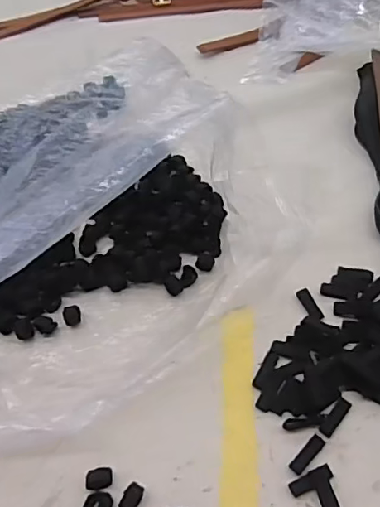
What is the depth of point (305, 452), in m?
0.340
